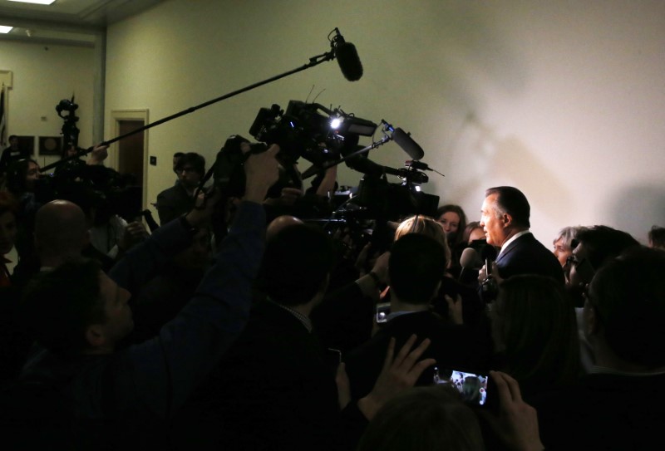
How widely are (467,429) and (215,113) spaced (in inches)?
269

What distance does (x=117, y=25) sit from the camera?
9312 mm

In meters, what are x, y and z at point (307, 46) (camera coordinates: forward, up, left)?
(6.02, 1.54, 0.21)

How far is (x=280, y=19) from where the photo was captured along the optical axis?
634 cm

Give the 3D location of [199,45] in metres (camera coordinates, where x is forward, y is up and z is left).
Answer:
(7.51, 1.93, 1.42)

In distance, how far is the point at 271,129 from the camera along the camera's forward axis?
246 centimetres

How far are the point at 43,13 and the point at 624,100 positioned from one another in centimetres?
731

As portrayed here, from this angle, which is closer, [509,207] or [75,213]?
[75,213]

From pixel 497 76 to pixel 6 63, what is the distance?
9826 mm

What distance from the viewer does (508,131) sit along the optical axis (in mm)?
4465

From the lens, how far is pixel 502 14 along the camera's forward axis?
4457 mm

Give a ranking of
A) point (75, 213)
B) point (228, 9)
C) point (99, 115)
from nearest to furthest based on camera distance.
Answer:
1. point (75, 213)
2. point (228, 9)
3. point (99, 115)

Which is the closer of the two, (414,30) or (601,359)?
(601,359)

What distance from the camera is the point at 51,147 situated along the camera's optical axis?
11.9m

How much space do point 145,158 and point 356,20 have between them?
13.8 ft

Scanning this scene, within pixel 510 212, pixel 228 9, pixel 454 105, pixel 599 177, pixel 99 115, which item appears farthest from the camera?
pixel 99 115

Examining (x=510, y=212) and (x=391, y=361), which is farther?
(x=510, y=212)

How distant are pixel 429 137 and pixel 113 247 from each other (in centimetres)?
234

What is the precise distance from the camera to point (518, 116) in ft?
14.4

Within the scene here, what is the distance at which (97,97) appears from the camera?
9789 millimetres

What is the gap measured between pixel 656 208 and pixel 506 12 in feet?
5.18

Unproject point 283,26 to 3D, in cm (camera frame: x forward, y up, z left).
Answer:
(630, 179, 44)

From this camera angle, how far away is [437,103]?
4.93 m
